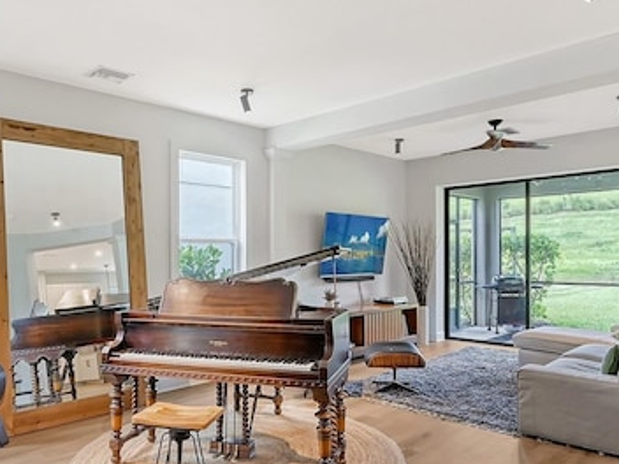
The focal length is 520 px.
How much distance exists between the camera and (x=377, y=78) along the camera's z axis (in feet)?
14.3

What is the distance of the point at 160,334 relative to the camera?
3.18m

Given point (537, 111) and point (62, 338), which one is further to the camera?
point (537, 111)

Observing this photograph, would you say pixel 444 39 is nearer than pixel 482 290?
Yes

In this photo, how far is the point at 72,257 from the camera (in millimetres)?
4144

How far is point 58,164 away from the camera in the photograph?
4.13 meters

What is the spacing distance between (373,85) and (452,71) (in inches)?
25.5

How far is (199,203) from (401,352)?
2.49 meters

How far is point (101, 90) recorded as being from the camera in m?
4.42

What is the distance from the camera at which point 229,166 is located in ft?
18.7

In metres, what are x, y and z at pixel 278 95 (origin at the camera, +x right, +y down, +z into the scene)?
(-0.30, -1.22, 4.72)

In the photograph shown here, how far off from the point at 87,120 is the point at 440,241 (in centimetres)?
547

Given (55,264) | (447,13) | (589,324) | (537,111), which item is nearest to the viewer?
(447,13)

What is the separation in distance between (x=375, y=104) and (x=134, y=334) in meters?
3.06

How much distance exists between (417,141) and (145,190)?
3.69 m

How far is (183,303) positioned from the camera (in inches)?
131

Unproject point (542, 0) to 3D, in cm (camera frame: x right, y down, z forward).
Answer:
(129, -130, 312)

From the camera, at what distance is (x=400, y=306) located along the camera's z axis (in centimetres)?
710

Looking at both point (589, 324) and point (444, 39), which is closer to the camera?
point (444, 39)

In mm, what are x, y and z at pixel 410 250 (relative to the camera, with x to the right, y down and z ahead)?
(1479, 288, 8031)

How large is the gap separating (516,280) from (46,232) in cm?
626

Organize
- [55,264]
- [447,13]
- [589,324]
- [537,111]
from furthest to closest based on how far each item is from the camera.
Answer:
[589,324] → [537,111] → [55,264] → [447,13]

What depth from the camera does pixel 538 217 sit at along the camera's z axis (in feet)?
24.5
